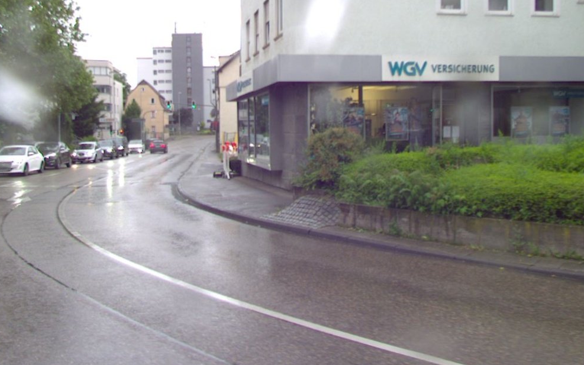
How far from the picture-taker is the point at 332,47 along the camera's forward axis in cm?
1575

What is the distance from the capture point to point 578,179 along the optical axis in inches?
319

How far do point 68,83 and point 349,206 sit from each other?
112 feet

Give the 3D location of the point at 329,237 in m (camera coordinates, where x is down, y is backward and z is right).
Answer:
(0.90, -10.21, 0.62)

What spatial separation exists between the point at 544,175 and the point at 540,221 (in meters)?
0.68

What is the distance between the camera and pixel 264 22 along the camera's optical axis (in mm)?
19632

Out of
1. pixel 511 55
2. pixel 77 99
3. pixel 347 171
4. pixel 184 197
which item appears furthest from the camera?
pixel 77 99

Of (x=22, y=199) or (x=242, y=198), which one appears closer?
(x=242, y=198)

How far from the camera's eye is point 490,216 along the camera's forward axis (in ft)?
28.6

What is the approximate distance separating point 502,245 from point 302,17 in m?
9.04

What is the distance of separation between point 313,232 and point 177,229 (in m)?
2.56

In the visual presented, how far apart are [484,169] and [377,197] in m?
2.08

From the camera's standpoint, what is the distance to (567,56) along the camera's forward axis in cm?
1654

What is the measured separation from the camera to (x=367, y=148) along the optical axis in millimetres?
11938

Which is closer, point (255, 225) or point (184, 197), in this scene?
point (255, 225)

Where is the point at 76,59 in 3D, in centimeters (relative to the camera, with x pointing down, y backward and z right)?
(-882, -4225, -1597)

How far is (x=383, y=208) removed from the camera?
10.1m

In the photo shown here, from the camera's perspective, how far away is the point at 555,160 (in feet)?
32.2

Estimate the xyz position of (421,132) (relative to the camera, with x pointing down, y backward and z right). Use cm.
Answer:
(-138, -1699, 365)

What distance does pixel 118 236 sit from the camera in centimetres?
1012

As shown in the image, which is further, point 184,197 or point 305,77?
point 184,197

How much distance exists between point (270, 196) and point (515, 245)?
7827 millimetres

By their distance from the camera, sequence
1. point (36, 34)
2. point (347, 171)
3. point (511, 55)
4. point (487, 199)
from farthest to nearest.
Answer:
point (36, 34) > point (511, 55) > point (347, 171) > point (487, 199)
